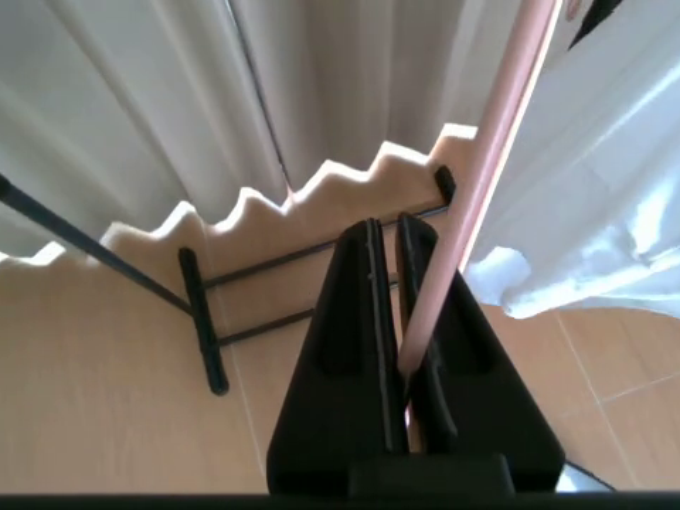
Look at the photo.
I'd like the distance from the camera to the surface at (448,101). The depth is 1118mm.
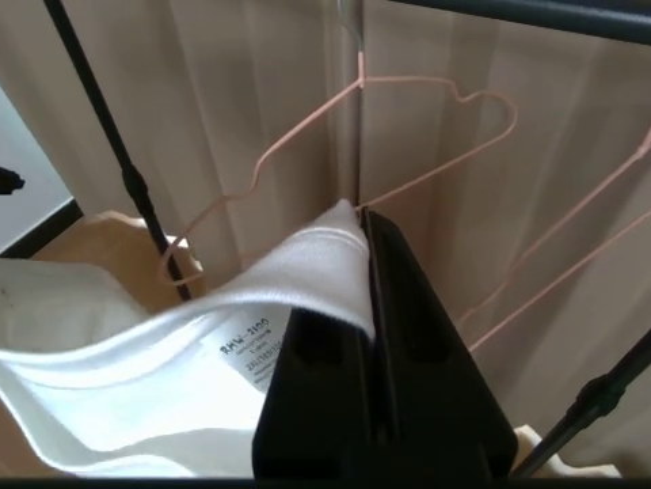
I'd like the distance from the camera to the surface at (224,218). The depth is 1115mm.
